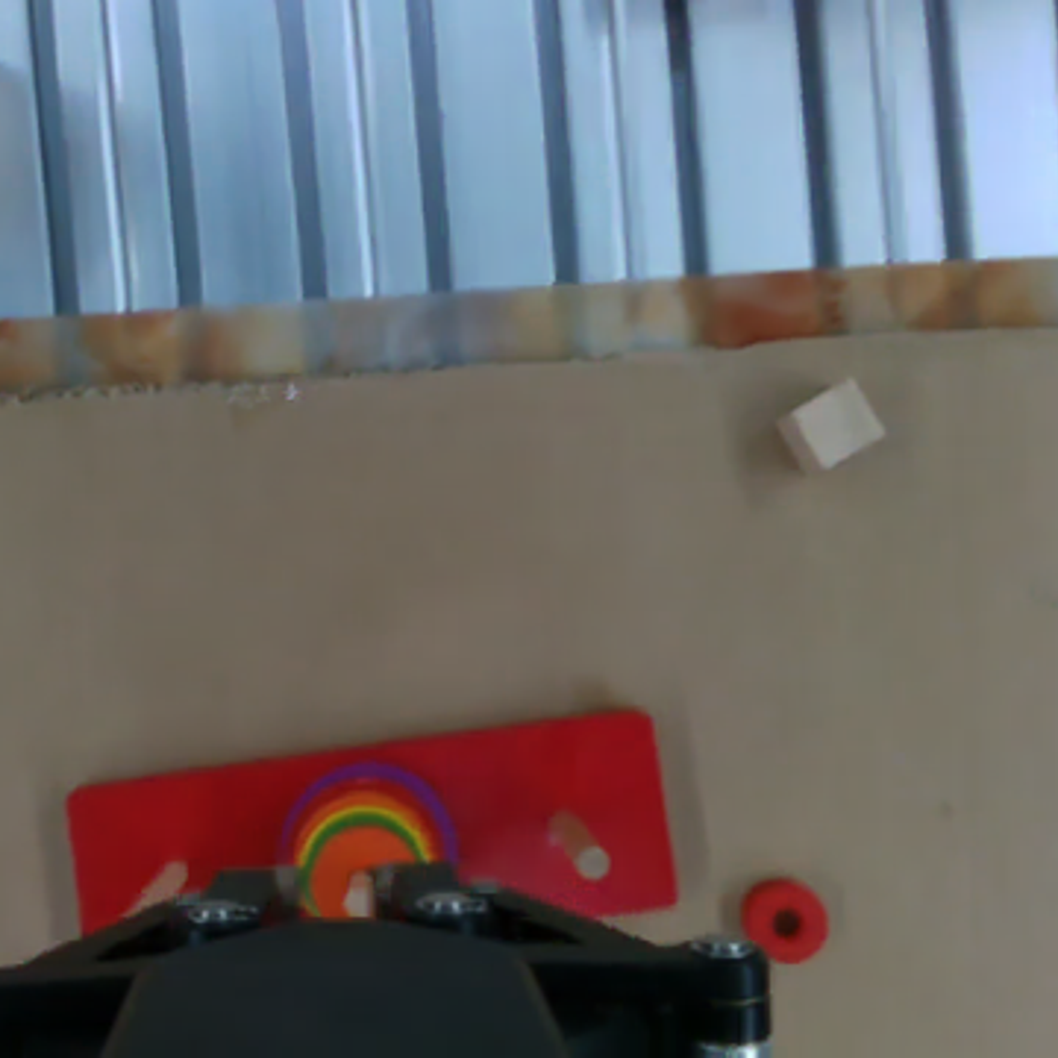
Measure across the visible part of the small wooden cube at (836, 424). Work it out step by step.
Real size: about 2.5 cm
Edges: (794, 451), (869, 404)
Size in the image = sqrt((869 - 794)^2 + (451 - 404)^2) = 89 px
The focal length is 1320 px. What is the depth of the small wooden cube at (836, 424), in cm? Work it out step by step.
Depth = focal length * real size / size in the image = 1320 * 2.5 / 89 = 37.1 cm
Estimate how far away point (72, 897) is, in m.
0.416
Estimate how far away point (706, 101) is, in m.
0.422
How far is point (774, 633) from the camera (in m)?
0.409
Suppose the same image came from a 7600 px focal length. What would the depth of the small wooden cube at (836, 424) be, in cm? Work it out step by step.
Depth = focal length * real size / size in the image = 7600 * 2.5 / 89 = 213.5 cm
